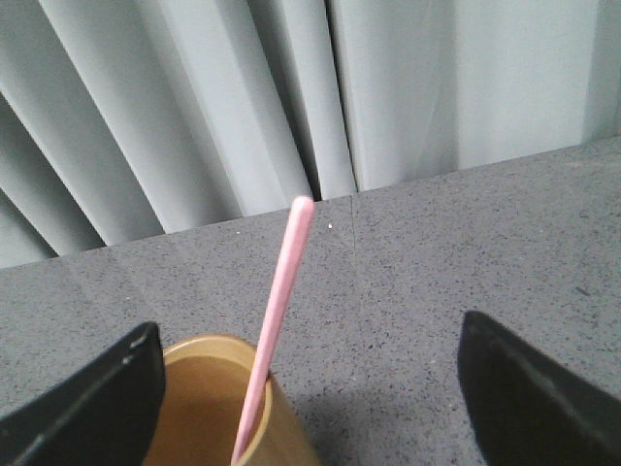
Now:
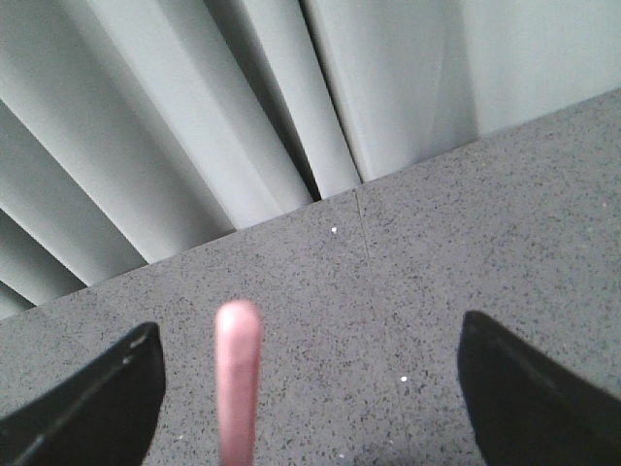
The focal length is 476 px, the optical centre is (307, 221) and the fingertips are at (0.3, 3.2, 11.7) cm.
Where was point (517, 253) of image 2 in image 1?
[470, 258]
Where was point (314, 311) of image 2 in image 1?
[306, 283]
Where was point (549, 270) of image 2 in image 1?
[492, 272]
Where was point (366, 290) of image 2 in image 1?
[349, 272]
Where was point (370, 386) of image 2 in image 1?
[343, 340]
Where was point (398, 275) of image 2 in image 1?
[376, 264]
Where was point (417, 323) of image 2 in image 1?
[386, 300]
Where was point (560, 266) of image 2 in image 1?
[500, 270]
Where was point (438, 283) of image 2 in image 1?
[406, 273]
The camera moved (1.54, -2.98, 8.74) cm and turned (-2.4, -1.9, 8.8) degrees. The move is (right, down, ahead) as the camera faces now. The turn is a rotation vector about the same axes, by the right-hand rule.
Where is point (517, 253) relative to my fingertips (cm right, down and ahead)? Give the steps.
In image 1: (470, 258)
Lens distortion: small
Corrected for the turn = (470, 258) rotated by (2.4, 1.9, -8.8) degrees = (490, 212)
Parallax in y = 212 - 253 = -41 px
Pixels from centre = 212 - 221 = -9 px
Depth = (focal length * move down - pixels from centre * move ahead) / parallax = (476 * (-2.98) - (-9) * 8.74) / (-41) = (-1418.48 - (-78.66)) / (-41) = -1339.82 / (-41) = 32.7 cm
Right of the camera = (x - centre x) * depth / focal length = (517 - 307) * 32.7 / 476 = 14.4 cm
Down from the camera = (y - centre y) * depth / focal length = (253 - 221) * 32.7 / 476 = 2.2 cm
From the fingertips = (right, down, depth) - fingertips = (14.4, 2.2, 32.7) - (0.3, 3.2, 11.7) = (14.1, -1.0, 21.0) cm
Is that point where the fingertips would close? no
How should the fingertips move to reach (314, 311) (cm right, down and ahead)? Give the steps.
In image 1: (306, 283)
Lens distortion: small
Corrected for the turn = (306, 283) rotated by (2.4, 1.9, -8.8) degrees = (330, 261)
Parallax in y = 261 - 311 = -50 px
Pixels from centre = 261 - 221 = 40 px
Depth = (focal length * move down - pixels from centre * move ahead) / parallax = (476 * (-2.98) - 40 * 8.74) / (-50) = (-1418.48 - 349.6) / (-50) = -1768.08 / (-50) = 35.4 cm
Right of the camera = (x - centre x) * depth / focal length = (314 - 307) * 35.4 / 476 = 0.5 cm
Down from the camera = (y - centre y) * depth / focal length = (311 - 221) * 35.4 / 476 = 6.7 cm
From the fingertips = (right, down, depth) - fingertips = (0.5, 6.7, 35.4) - (0.3, 3.2, 11.7) = (0.2, 3.5, 23.7) cm
Is that point where the fingertips would close? no
